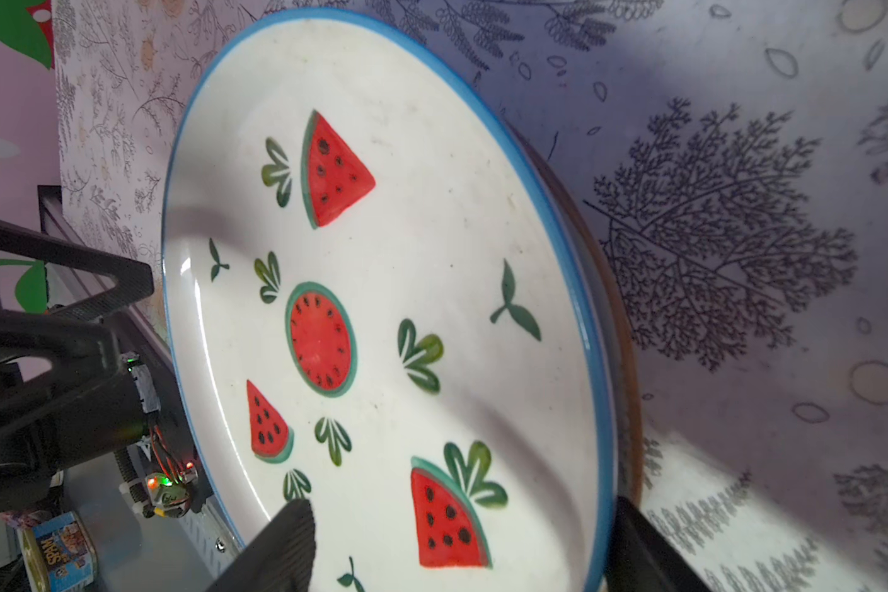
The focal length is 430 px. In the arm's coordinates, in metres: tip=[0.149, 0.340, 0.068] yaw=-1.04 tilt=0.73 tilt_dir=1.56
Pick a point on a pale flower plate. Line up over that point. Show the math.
Pale flower plate: pixel (386, 335)
Going straight down, the gripper lands at: (507, 475)
Gap right in the image ≈ -0.044 m
Gap up in the image ≈ 0.030 m
Image right, in the arm's axes = (cos(yaw), sin(yaw)) = (cos(-1.04), sin(-1.04)) = (0.506, -0.862)
Image up, in the arm's axes = (-sin(yaw), cos(yaw)) = (0.862, 0.506)
Move = gap right · image right + gap up · image up = -0.044 · (0.506, -0.862) + 0.030 · (0.862, 0.506) = (0.004, 0.053) m
Goal = tip + move = (0.149, 0.340) + (0.004, 0.053) = (0.153, 0.393) m
Length of the move = √(0.004² + 0.053²) = 0.053 m
Already lined up (within 0.02 m)? 0.053 ≥ 0.02, so no
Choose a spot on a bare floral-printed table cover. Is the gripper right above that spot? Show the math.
Bare floral-printed table cover: pixel (789, 107)
Going straight down, the gripper lands at: (507, 475)
Gap right in the image ≈ 0.054 m
Gap up in the image ≈ 0.086 m
Image right, in the arm's axes = (cos(yaw), sin(yaw)) = (cos(-1.04), sin(-1.04)) = (0.506, -0.862)
Image up, in the arm's axes = (-sin(yaw), cos(yaw)) = (0.862, 0.506)
Move = gap right · image right + gap up · image up = 0.054 · (0.506, -0.862) + 0.086 · (0.862, 0.506) = (0.101, -0.003) m
Goal = tip + move = (0.149, 0.340) + (0.101, -0.003) = (0.250, 0.337) m
Length of the move = √(0.101² + (-0.003)²) = 0.101 m
Lined up (within 0.02 m)? 0.101 ≥ 0.02, so no
